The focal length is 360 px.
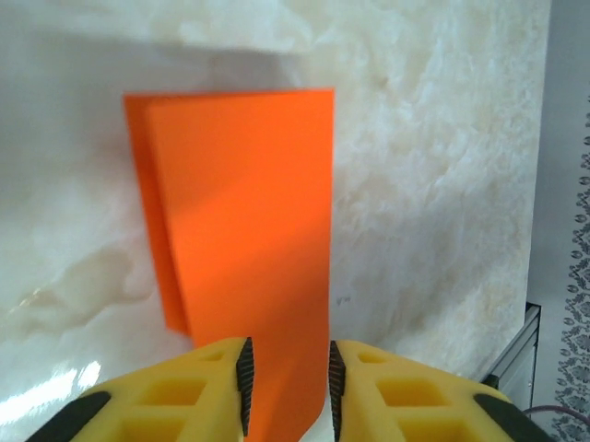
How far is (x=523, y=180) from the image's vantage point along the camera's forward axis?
1.586ft

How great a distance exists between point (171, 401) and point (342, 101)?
199mm

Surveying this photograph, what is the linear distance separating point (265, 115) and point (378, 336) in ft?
0.691

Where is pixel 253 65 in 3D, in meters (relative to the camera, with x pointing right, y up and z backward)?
(-0.018, 0.079, -0.179)

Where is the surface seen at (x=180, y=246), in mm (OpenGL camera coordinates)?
(-39, -8, -131)

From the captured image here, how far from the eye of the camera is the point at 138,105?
0.472 feet

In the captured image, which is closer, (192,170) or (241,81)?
(192,170)

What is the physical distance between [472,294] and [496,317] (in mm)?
104

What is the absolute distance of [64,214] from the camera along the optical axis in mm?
133

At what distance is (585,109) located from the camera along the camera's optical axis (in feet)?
1.738

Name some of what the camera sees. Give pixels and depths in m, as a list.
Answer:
- pale marbled table (433, 184): 0.318 m

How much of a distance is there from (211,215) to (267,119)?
0.047 metres

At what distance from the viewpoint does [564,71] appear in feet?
1.768

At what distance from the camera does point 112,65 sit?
5.41 inches

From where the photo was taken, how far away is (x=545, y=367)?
0.648 metres

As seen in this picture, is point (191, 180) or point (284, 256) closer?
point (191, 180)

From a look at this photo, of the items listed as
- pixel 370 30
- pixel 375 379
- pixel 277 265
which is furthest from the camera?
pixel 370 30

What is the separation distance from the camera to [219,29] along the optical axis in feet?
0.541
